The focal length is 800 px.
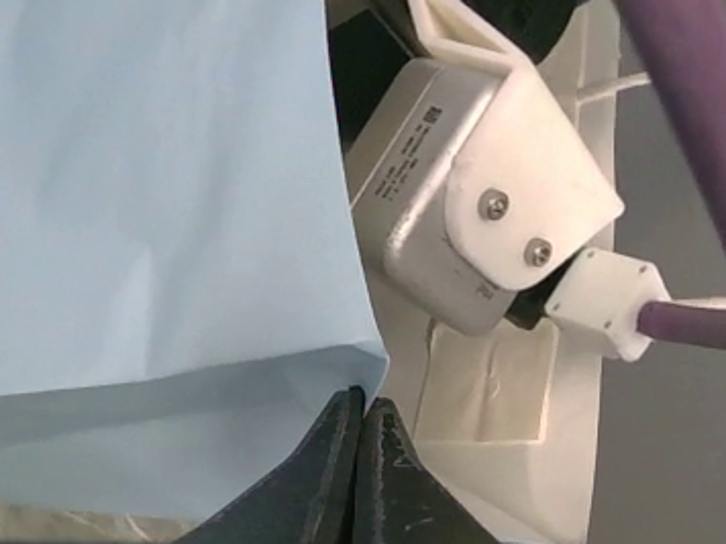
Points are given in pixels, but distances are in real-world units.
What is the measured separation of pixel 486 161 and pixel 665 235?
435 millimetres

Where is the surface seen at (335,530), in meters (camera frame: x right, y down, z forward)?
(-0.003, 0.028, 0.085)

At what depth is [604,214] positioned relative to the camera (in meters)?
0.162

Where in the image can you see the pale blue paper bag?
(98, 174)

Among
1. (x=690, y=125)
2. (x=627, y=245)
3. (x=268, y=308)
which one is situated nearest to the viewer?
(x=690, y=125)

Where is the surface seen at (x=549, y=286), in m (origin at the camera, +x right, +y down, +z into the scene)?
(0.039, 0.003, 0.166)

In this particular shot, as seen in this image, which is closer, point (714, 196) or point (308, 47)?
point (714, 196)

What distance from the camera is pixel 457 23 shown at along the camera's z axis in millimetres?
155

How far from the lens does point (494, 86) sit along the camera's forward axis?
14.0 centimetres

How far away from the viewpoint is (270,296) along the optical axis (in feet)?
0.450

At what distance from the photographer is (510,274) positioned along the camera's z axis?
6.04 inches

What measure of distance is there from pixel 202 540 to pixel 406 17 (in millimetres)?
131

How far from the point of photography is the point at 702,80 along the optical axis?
0.064 meters

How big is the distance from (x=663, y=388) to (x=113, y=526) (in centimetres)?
33.6

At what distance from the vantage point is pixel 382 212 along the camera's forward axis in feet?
0.471

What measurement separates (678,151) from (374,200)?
1.574 feet

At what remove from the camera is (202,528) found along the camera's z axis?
8.5 cm

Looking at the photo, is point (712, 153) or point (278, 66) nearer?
point (712, 153)
